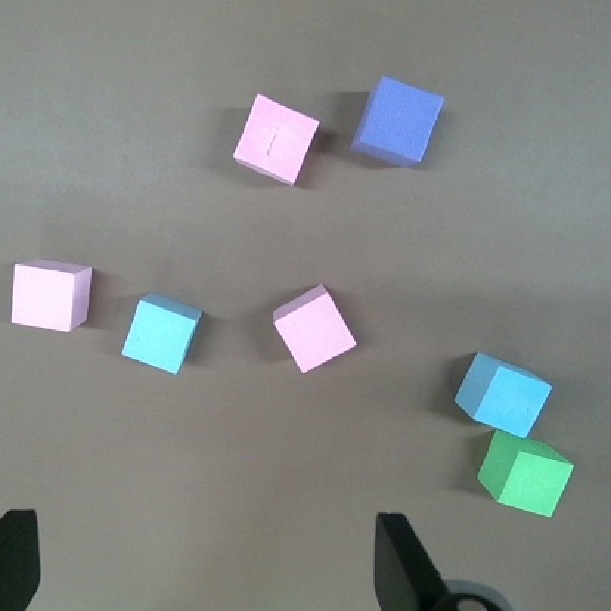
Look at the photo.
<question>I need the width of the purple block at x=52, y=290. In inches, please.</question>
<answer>2.9 in</answer>
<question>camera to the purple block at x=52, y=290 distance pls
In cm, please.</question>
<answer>56.6 cm</answer>
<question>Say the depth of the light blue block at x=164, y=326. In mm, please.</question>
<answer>570 mm</answer>
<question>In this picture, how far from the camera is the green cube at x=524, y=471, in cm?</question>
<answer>58.7 cm</answer>
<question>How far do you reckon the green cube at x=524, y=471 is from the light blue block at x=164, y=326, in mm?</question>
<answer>398 mm</answer>
